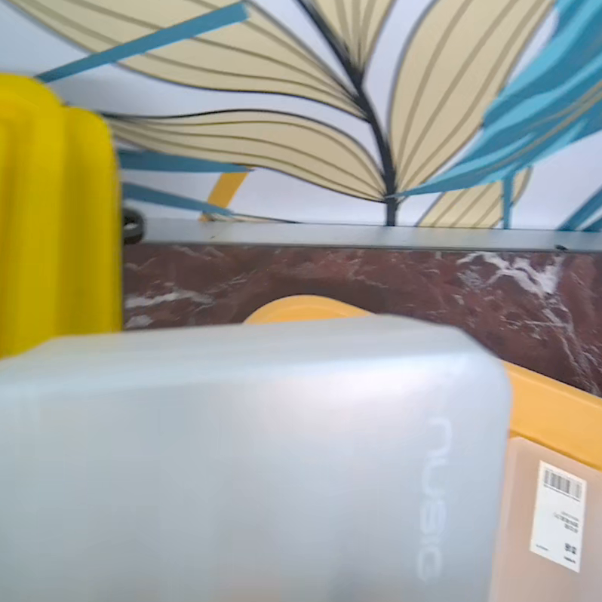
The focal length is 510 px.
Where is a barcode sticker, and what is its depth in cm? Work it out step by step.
Location: (555, 542)
Opposite edges: (554, 561), (565, 472)
Span in the image = sqrt((565 - 554)^2 + (561 - 472)^2) = 90 px
True span: about 5.3 cm
Depth = focal length * true span / span in the image = 510 * 5.3 / 90 = 30.0 cm
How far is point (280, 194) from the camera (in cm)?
40.6
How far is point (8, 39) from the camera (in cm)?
28.3
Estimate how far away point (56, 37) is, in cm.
28.5
